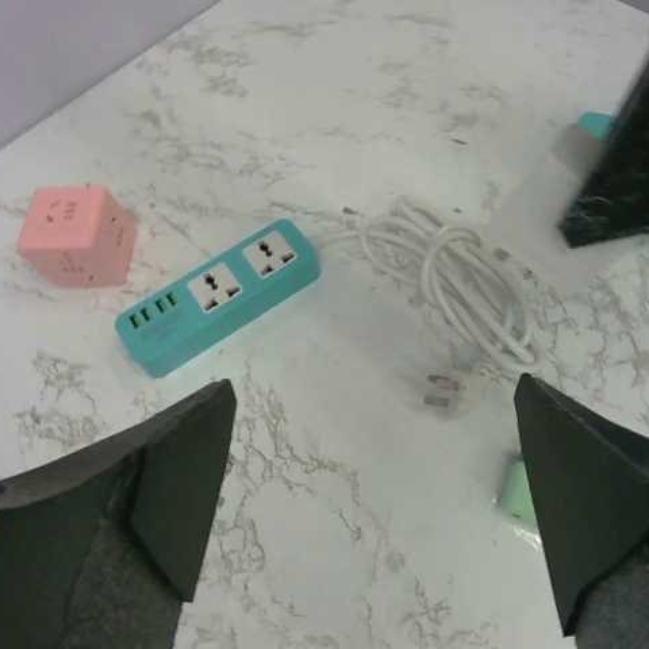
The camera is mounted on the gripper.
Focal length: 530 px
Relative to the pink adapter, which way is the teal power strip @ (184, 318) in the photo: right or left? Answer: right
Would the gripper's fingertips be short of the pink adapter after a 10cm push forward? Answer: yes
